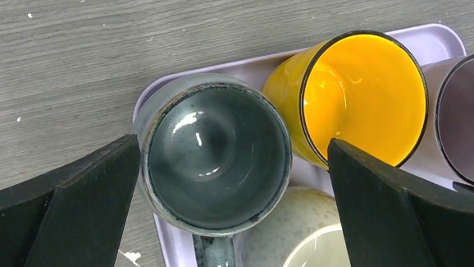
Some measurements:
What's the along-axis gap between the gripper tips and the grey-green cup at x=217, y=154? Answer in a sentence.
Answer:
For the fingertips to be even with the grey-green cup at x=217, y=154, the arm must advance 4.5 centimetres.
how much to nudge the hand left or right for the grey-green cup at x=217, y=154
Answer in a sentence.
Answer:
The left/right displacement of the grey-green cup at x=217, y=154 relative to the tool tip is 1.3 centimetres to the left.
